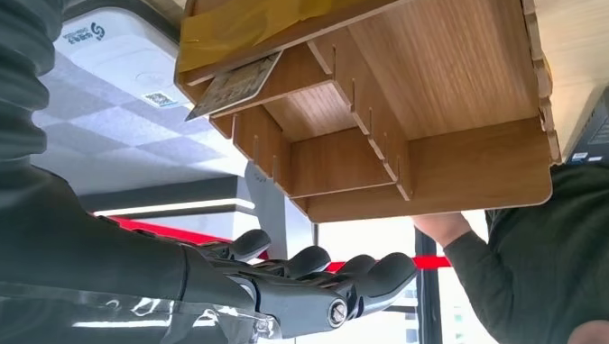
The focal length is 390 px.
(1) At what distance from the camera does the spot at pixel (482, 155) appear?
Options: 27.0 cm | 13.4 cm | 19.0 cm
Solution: 27.0 cm
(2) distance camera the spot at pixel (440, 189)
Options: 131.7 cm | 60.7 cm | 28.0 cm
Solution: 28.0 cm
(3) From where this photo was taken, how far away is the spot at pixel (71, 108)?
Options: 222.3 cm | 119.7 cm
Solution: 222.3 cm
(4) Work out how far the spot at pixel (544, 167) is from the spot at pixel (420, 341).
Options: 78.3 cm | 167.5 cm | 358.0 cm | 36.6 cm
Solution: 358.0 cm
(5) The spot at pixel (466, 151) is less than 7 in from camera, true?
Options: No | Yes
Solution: No
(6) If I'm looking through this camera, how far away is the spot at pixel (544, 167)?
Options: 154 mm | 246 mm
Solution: 246 mm
